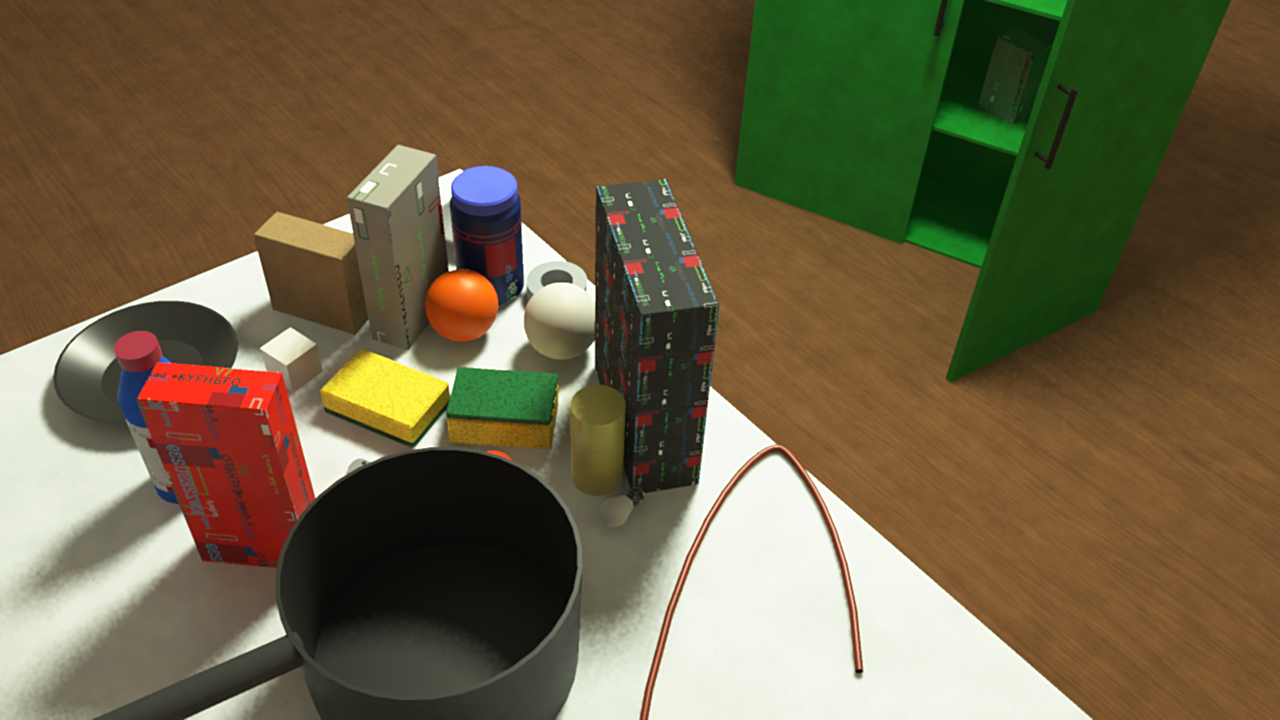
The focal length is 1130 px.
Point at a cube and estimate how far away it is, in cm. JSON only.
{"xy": [292, 358], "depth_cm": 98.8}
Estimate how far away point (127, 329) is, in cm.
103.8
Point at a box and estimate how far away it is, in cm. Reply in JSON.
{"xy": [399, 242], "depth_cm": 97.1}
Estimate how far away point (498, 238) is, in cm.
103.4
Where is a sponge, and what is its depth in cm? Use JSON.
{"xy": [503, 408], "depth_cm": 95.1}
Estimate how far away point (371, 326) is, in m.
1.044
